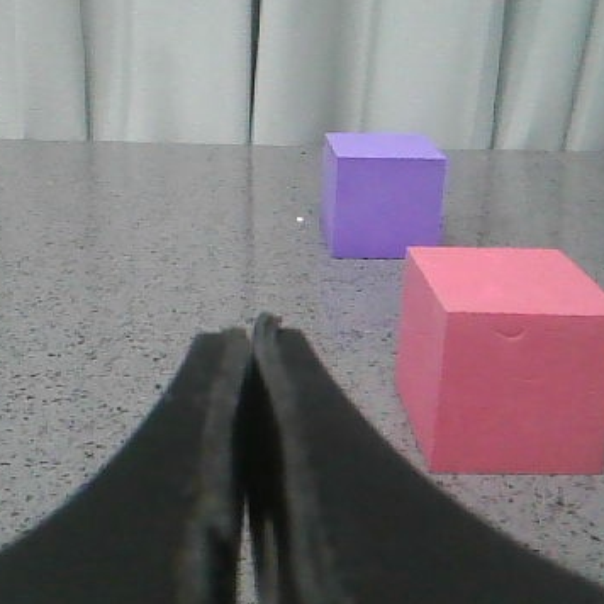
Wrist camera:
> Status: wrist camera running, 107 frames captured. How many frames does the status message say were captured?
The status message says 107 frames were captured.
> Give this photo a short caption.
Two coloured cubes on a speckled surface
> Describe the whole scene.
A pink-red cube and a purple cube sit on a grey speckled surface, with the purple one farther back. Dark gripper fingers reach in from the bottom of the view. Pale, curtain-like folds hang across the background.
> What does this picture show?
It shows a dark gripper over a speckled grey surface, with a pink-red cube on the right and a purple cube behind it.
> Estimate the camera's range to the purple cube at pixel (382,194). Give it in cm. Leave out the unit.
46
